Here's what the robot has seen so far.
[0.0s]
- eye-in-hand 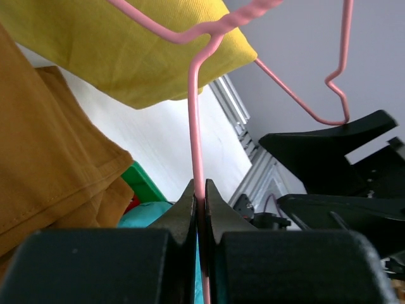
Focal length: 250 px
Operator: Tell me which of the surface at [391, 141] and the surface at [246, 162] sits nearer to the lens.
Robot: surface at [391, 141]
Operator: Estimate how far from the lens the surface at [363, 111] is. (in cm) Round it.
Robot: 58
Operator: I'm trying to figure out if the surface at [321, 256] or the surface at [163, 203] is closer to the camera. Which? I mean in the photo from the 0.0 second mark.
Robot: surface at [321, 256]
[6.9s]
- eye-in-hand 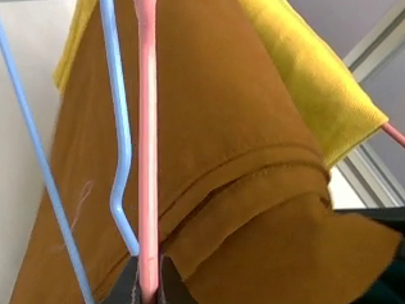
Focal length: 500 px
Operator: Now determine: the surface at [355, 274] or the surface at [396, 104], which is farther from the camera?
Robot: surface at [396, 104]
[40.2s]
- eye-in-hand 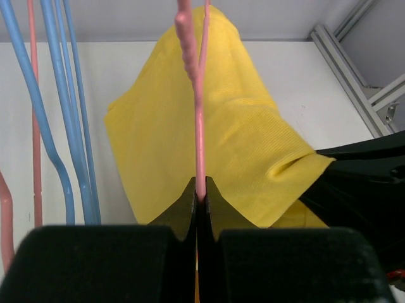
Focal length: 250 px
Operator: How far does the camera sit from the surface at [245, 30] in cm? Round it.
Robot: 69
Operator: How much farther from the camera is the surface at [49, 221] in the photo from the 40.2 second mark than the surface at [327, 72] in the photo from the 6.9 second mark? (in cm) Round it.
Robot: 10
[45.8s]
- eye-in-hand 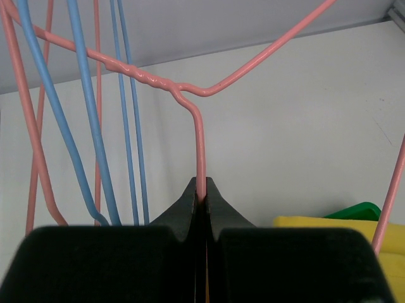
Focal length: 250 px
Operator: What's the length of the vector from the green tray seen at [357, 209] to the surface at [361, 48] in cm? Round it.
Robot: 44
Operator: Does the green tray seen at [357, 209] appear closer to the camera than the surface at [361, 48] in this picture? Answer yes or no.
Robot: Yes.
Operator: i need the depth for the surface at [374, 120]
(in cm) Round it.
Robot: 52
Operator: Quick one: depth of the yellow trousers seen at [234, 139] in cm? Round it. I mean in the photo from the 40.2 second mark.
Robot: 17
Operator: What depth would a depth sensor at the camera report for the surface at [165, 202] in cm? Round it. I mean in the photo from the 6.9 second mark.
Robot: 17
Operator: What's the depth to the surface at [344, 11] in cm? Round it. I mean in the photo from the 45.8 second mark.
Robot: 63
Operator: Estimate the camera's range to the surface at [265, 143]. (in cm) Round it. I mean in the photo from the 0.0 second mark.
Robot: 23
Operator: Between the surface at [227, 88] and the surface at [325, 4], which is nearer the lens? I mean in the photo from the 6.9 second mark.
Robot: surface at [227, 88]
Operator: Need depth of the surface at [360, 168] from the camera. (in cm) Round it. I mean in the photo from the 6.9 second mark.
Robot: 72
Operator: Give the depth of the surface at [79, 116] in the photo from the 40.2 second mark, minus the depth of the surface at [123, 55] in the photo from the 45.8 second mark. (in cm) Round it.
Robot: -11
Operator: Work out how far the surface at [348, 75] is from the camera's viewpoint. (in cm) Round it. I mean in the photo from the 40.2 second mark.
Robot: 68
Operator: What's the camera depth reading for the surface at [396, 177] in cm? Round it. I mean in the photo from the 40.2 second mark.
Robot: 12
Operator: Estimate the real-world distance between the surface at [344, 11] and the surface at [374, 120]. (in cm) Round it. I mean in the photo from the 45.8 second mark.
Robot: 32
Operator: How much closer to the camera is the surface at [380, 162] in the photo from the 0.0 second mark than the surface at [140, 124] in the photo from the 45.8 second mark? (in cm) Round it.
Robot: 31
